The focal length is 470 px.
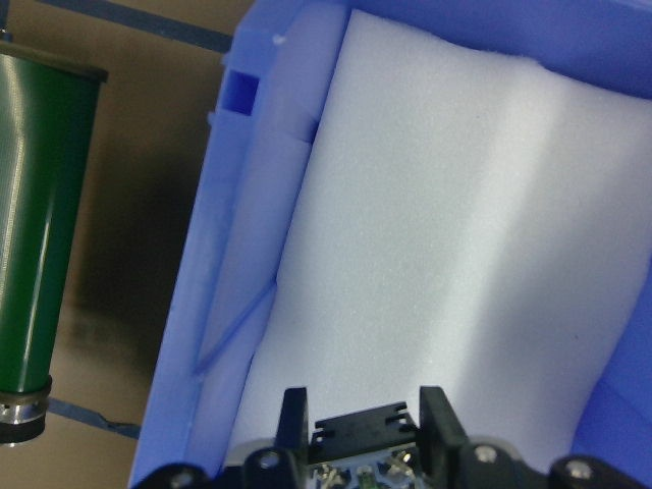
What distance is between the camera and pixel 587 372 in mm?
249

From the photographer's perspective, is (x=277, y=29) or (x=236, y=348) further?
(x=236, y=348)

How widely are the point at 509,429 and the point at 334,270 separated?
130mm

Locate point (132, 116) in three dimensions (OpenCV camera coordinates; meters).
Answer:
(-0.109, -0.068, 0.257)

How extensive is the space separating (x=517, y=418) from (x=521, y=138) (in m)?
0.150

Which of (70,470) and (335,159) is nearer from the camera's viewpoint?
(335,159)

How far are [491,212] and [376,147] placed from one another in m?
0.068

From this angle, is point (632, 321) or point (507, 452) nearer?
point (507, 452)

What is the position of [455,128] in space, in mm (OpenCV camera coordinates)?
(62, -56, 235)

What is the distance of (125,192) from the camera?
264 millimetres

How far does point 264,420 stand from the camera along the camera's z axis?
10.56 inches

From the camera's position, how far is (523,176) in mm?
236

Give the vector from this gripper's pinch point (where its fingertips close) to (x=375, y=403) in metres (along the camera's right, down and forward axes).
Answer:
(0.013, 0.031, 0.103)

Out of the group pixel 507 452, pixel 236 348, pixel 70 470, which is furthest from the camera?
pixel 70 470

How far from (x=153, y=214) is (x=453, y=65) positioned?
17.9 centimetres

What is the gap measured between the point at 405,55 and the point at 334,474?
0.188 metres

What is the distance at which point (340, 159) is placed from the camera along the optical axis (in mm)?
242

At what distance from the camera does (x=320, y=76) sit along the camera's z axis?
21.4cm

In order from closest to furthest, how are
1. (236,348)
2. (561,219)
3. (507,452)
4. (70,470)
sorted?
1. (507,452)
2. (236,348)
3. (561,219)
4. (70,470)

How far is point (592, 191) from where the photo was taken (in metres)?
0.235

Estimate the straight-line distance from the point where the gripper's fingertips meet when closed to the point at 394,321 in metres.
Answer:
0.098

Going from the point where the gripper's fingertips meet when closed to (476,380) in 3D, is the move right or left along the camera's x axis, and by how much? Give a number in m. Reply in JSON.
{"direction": "right", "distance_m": 0.067}

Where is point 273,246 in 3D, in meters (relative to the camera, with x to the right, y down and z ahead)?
(-0.028, 0.002, 0.224)

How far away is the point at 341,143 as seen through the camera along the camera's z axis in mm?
241

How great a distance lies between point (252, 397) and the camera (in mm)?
267

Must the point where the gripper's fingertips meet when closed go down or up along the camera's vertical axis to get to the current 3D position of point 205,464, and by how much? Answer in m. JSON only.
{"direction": "down", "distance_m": 0.036}

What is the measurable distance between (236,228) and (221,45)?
0.484 ft
